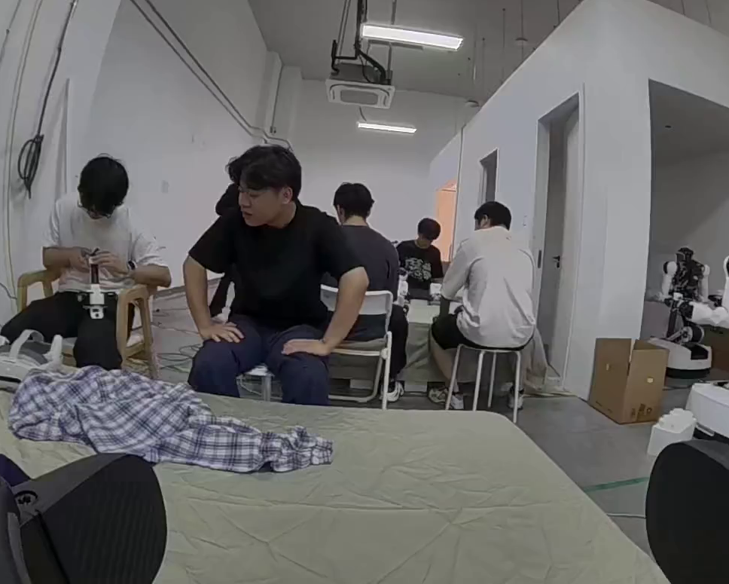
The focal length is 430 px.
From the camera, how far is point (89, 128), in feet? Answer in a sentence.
I'd estimate 10.7 ft.
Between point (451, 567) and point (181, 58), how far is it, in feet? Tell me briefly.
Somewhere around 19.7 ft.
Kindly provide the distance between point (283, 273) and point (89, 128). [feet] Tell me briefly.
Around 10.5 ft.
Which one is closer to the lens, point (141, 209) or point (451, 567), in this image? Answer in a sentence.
Point (451, 567) is the nearer one.
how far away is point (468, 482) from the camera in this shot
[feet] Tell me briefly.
Maybe 2.5 ft.
